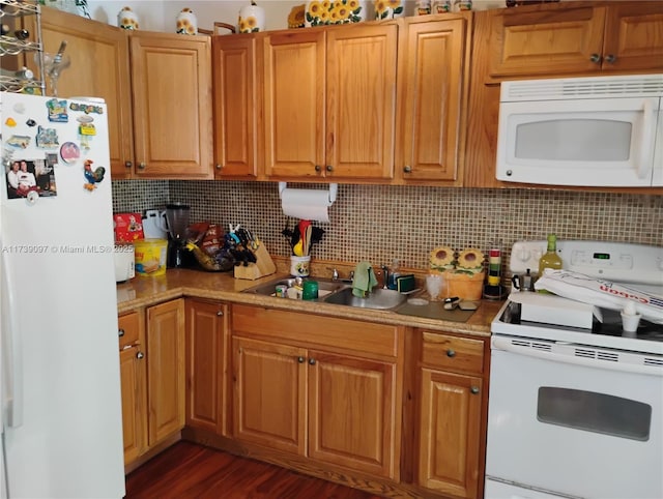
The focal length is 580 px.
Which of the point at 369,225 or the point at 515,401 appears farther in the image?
the point at 369,225

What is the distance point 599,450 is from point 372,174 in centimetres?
143

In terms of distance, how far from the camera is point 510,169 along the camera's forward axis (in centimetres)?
235

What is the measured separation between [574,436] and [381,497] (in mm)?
933

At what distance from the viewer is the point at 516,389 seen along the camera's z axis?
7.13 ft

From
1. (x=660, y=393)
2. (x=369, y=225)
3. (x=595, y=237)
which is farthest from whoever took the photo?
(x=369, y=225)

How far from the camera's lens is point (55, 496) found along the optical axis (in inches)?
81.0

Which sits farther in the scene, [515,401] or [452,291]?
[452,291]

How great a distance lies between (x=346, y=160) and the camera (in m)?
2.69

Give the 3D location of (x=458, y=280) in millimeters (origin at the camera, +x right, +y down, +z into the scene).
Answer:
(579, 139, 2648)

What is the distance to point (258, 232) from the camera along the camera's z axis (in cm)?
333

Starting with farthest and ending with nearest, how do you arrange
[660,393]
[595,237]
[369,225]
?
[369,225]
[595,237]
[660,393]

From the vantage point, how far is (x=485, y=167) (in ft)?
8.00

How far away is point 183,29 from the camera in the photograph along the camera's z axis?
2943 millimetres

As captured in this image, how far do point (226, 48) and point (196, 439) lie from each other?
201 cm

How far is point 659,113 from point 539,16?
59cm

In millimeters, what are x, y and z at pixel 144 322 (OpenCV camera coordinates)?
(-851, 332, 2645)

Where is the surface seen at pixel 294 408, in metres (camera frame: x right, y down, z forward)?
(-0.17, 0.74, 2.69)

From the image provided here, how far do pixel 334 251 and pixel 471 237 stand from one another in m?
0.74

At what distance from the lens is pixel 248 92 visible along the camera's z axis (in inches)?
113

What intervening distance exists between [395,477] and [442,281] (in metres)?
0.89

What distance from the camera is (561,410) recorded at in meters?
2.13

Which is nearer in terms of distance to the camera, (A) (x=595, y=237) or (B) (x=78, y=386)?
(B) (x=78, y=386)
